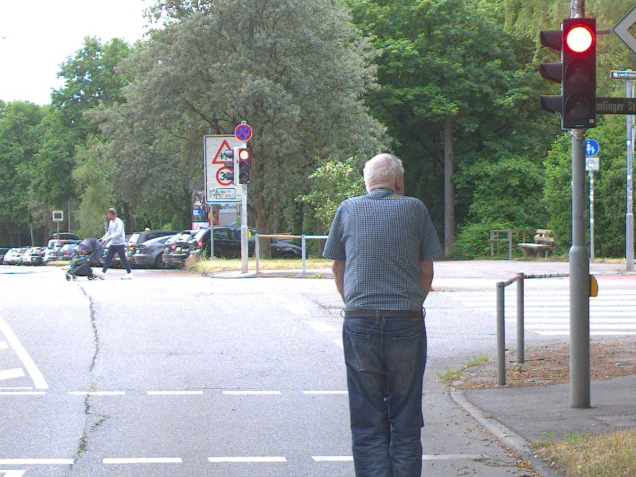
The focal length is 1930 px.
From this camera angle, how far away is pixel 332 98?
182ft

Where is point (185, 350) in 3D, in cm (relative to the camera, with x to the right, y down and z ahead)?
(-153, 129, 2235)

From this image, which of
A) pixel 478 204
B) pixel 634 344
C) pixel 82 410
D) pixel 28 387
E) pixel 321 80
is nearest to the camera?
pixel 82 410

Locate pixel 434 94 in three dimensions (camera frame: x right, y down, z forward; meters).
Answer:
(3.86, -4.73, 63.77)

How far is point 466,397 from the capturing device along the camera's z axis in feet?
56.9

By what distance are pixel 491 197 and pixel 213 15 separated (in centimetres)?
1391

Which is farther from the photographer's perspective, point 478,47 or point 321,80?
point 478,47

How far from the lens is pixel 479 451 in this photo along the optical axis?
13.4m

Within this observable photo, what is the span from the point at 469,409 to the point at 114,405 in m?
3.05

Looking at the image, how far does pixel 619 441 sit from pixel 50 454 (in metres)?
3.87

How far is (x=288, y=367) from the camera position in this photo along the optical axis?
20356mm

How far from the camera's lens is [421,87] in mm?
64034

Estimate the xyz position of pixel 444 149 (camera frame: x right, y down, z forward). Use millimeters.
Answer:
(4398, -3103, 67139)

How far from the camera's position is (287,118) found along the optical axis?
54322 millimetres

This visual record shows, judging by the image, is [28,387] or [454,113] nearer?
[28,387]

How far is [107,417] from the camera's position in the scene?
1565 cm

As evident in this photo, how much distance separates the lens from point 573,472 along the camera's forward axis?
1144 cm

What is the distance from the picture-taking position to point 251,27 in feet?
180

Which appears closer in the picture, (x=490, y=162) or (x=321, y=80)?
(x=321, y=80)

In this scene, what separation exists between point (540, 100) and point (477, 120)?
35.6ft

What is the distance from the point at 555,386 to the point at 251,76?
37401mm

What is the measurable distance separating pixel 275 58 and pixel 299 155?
3.83m

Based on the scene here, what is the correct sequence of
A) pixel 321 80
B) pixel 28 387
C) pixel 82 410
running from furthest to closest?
1. pixel 321 80
2. pixel 28 387
3. pixel 82 410
